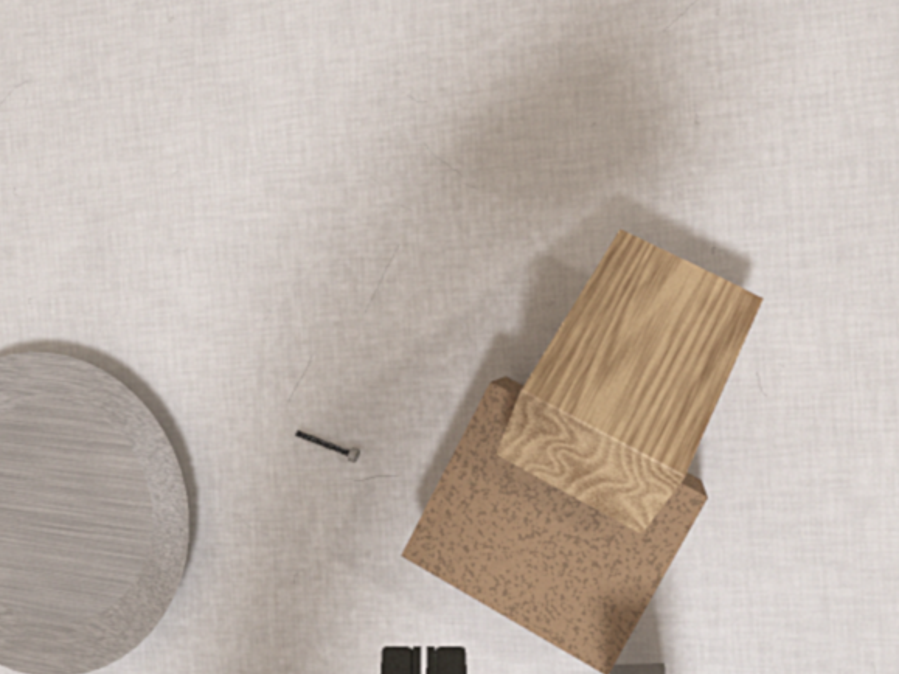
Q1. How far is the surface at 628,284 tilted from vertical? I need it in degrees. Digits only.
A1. 48

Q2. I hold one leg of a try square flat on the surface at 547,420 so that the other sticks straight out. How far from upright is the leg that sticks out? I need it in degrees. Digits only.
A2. 48

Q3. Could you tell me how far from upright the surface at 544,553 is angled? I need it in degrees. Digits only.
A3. 90

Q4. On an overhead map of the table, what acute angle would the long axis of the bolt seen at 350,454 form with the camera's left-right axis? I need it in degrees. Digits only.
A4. 19

